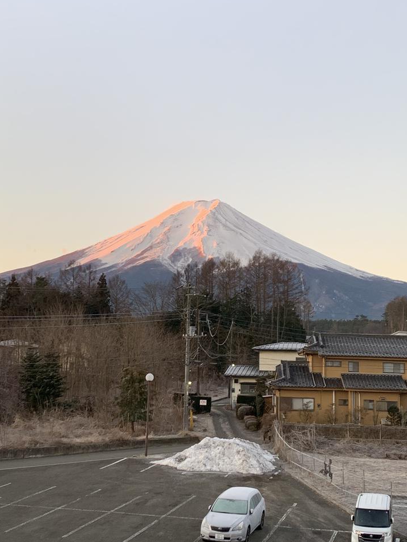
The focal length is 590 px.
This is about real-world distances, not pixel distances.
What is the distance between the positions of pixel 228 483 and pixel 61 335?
3938cm

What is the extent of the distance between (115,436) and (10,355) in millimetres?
25437

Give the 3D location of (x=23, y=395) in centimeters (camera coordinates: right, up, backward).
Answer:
(-1422, -991, -4611)

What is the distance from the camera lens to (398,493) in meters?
22.1

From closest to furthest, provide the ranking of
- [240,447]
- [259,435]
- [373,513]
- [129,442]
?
[373,513] → [240,447] → [129,442] → [259,435]

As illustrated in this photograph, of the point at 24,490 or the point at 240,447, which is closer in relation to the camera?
the point at 24,490

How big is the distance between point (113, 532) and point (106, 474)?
9.03 meters

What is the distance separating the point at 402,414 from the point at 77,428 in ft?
70.8

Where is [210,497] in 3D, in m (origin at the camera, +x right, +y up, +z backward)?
(0.26, -8.18, -20.98)

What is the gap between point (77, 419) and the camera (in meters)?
41.3

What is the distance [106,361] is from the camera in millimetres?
55663

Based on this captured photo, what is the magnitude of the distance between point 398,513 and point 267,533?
5153mm

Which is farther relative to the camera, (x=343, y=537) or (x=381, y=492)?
(x=381, y=492)

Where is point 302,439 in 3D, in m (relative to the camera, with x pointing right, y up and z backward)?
(5.65, -9.63, -33.37)

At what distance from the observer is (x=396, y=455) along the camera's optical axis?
1216 inches

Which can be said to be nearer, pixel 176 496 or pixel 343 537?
pixel 343 537

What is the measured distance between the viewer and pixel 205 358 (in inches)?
2979

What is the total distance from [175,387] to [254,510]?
4974cm

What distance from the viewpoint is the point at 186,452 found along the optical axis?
2815 centimetres

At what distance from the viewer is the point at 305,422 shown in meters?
40.4

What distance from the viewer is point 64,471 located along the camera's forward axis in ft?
85.9

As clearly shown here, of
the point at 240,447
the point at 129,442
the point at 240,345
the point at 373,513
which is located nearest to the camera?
the point at 373,513

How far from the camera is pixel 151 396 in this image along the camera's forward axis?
41538 mm
